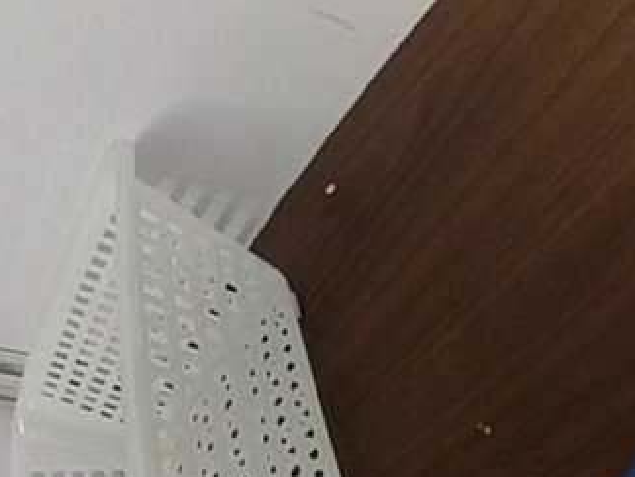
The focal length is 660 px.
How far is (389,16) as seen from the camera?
30.4cm

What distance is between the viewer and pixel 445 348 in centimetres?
23.4

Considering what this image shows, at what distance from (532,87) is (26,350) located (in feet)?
1.21

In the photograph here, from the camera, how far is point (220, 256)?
0.969 feet

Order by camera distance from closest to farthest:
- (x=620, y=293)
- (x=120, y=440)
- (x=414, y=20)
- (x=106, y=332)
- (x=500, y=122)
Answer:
1. (x=620, y=293)
2. (x=500, y=122)
3. (x=414, y=20)
4. (x=106, y=332)
5. (x=120, y=440)

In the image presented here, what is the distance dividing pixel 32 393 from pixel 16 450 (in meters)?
0.04

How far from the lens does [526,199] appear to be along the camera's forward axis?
0.717 feet

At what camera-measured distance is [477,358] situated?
0.22 meters

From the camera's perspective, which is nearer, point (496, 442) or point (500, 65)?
point (496, 442)

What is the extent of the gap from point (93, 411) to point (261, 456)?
0.761ft

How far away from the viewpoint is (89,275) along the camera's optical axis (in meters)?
0.34

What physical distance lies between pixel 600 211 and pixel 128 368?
0.15 meters

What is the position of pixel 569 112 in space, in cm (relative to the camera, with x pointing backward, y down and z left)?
(-21.2, -4.4, -8.5)

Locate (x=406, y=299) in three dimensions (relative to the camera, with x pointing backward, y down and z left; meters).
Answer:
(-0.259, 0.024, -0.035)

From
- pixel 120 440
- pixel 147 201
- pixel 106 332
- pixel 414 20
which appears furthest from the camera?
pixel 120 440

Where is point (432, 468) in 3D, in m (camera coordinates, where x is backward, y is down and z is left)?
(-0.224, 0.082, -0.040)

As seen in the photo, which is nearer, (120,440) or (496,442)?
(496,442)

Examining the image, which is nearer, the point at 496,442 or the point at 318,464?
the point at 496,442

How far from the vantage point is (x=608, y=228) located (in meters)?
0.19

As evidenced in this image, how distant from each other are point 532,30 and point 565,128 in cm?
5.1

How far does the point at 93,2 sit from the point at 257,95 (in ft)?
0.31

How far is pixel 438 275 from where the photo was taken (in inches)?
9.73

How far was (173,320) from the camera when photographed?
236mm
